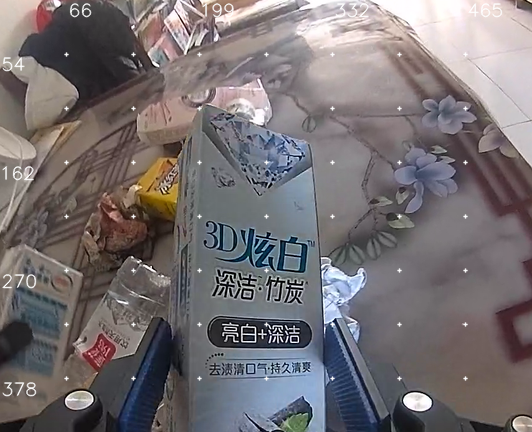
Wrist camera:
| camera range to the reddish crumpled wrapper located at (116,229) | 36 centimeters |
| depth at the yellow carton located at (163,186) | 37 centimeters |
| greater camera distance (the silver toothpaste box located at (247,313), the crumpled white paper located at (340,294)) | The crumpled white paper |
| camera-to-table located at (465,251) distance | 24 centimeters |
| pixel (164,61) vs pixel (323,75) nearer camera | Pixel (323,75) |
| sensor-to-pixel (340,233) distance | 30 centimeters |
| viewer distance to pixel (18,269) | 20 centimeters |
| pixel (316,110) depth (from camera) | 43 centimeters |
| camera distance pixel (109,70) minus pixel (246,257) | 80 centimeters |
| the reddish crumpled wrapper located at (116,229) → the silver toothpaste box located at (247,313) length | 29 centimeters |
